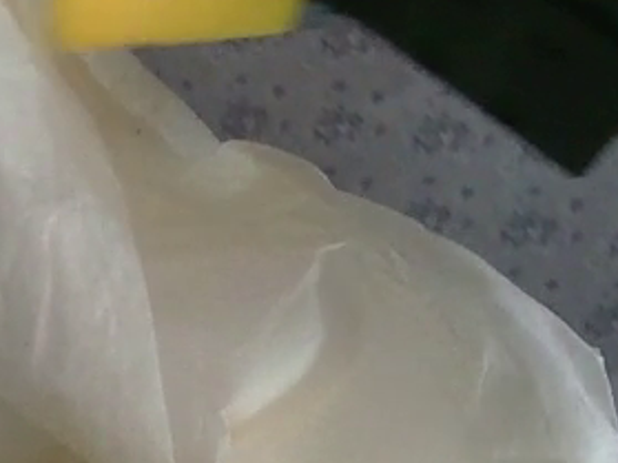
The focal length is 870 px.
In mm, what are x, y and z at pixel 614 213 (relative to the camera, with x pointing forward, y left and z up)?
(747, -243, 15)

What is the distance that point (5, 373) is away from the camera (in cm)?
7.5

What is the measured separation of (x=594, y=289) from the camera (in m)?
0.793

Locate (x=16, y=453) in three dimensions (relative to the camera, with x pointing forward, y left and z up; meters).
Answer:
(0.079, 0.027, -0.021)

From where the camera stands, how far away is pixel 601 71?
0.142m

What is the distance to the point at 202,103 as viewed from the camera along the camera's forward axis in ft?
2.620

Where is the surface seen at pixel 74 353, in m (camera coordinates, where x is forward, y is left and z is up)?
(0.075, 0.021, -0.011)

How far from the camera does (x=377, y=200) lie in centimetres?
80.6

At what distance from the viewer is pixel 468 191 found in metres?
0.776

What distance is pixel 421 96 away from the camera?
736mm

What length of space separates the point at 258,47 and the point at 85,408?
0.699 m

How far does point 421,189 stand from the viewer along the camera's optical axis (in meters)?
0.788

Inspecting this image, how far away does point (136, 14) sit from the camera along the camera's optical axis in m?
0.103
